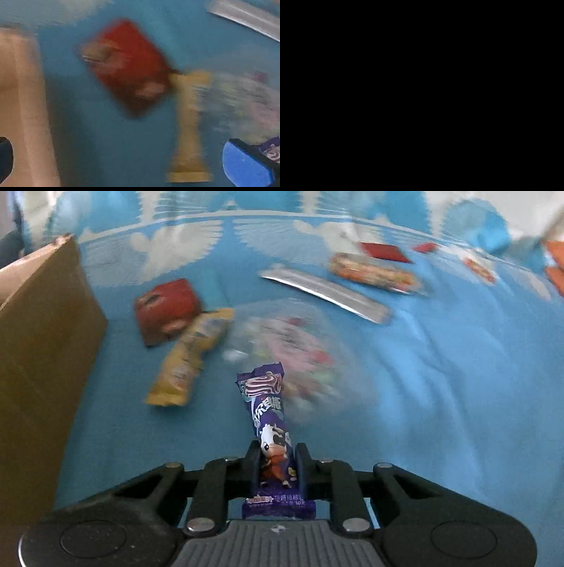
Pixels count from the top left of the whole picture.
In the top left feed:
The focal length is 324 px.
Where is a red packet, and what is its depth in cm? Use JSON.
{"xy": [128, 65], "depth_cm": 37.4}
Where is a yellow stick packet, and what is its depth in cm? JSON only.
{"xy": [189, 125], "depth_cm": 33.9}
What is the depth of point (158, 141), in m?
0.335
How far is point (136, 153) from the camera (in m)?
0.332
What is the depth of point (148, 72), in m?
0.369
